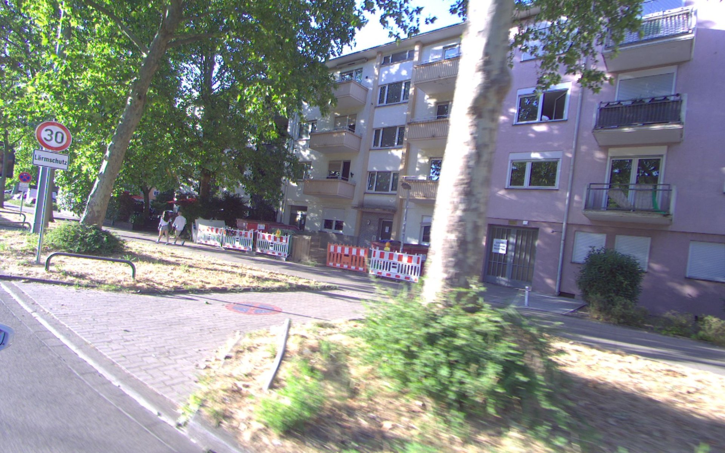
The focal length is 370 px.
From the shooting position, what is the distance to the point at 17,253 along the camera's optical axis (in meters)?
8.71

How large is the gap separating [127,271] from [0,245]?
4.49m

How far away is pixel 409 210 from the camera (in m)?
19.7

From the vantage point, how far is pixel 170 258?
11564mm

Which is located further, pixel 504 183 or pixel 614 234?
pixel 504 183

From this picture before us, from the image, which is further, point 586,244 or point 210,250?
point 210,250

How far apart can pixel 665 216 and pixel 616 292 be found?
2.89 m

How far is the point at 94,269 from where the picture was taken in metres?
7.72

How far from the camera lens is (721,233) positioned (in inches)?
473

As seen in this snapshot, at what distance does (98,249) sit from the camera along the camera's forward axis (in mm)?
10000

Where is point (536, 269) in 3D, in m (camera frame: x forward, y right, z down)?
(15.49, 7.16, 1.30)

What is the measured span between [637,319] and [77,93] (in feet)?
51.7

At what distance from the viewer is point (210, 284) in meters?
7.99

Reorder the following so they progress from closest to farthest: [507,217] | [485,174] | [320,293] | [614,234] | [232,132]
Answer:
[485,174] < [320,293] < [614,234] < [507,217] < [232,132]

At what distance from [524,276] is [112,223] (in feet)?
94.7

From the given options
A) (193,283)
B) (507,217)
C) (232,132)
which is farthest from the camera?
(232,132)

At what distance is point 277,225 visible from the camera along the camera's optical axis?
22305 millimetres

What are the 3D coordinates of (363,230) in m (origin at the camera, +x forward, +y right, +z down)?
(21.31, -0.03, -0.35)

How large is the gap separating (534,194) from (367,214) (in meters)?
8.92

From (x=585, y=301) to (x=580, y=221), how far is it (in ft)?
12.2

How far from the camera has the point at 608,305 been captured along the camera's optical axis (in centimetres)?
1118

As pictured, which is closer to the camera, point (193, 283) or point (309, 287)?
point (193, 283)

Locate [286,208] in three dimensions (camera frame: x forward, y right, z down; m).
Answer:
(26.24, -5.46, -1.91)
